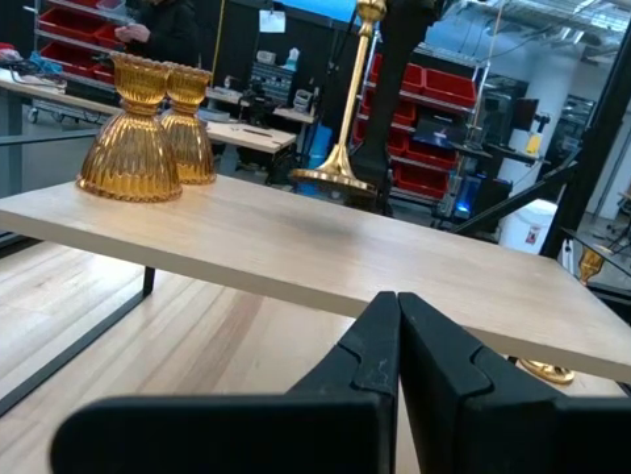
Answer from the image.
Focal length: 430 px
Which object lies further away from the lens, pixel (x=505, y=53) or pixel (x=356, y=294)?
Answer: pixel (x=505, y=53)
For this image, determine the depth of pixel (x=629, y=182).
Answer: 3.318 metres
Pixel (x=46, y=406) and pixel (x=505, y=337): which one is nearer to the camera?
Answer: pixel (x=505, y=337)
